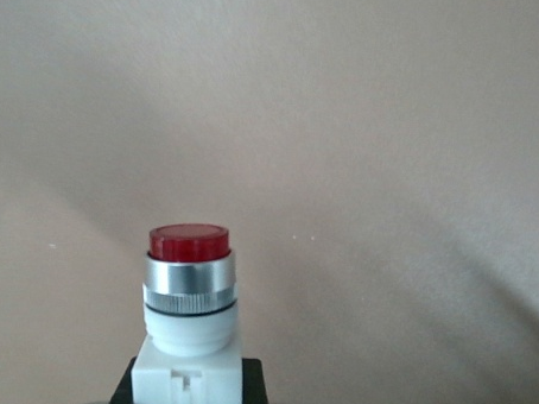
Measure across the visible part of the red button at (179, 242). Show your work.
True size ≈ 2.3 cm
Edges: (151, 242), (228, 242)
Apparent size = 228 − 151 = 77 px
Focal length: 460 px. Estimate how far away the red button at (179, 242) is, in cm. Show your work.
Distance from the camera = focal length × true size / apparent size = 460 × 2.3 / 77 = 13.7 cm
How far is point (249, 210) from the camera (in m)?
0.25
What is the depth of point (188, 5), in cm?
22.9
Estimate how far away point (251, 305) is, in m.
0.26
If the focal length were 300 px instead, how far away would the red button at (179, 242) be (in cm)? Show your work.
Distance from the camera = focal length × true size / apparent size = 300 × 2.3 / 77 = 9.0 cm
